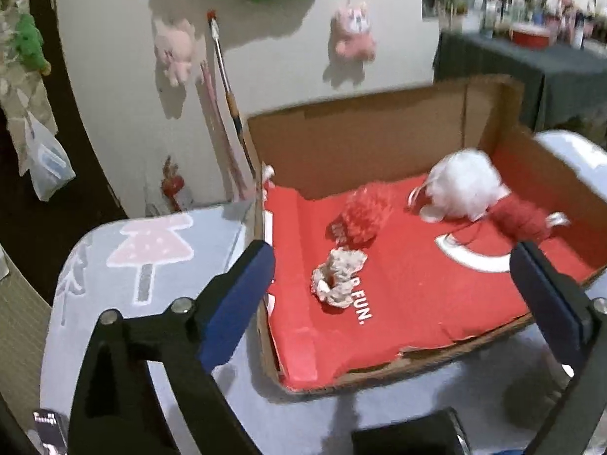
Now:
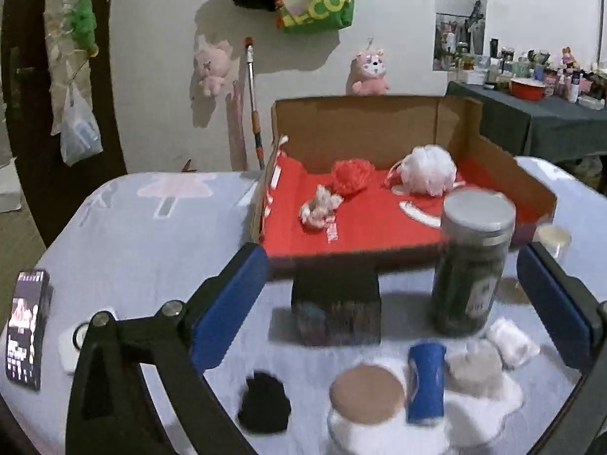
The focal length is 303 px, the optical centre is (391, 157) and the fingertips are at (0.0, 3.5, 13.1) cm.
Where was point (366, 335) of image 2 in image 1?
out of view
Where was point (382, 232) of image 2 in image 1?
[426, 292]
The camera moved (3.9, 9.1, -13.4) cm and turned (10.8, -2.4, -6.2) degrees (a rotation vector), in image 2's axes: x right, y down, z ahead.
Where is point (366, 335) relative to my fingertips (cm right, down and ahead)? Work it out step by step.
Same point in image 1: out of view, so can't triangulate
Estimated depth ≈ 21.7 cm
Right of the camera ≈ -2.0 cm
Down from the camera ≈ 14.5 cm
Offset = (right, down, depth) - fingertips = (-2.0, 14.5, 21.7) - (0.0, 3.5, 13.1) = (-2.0, 11.0, 8.6) cm
Is that point where the fingertips would close? no
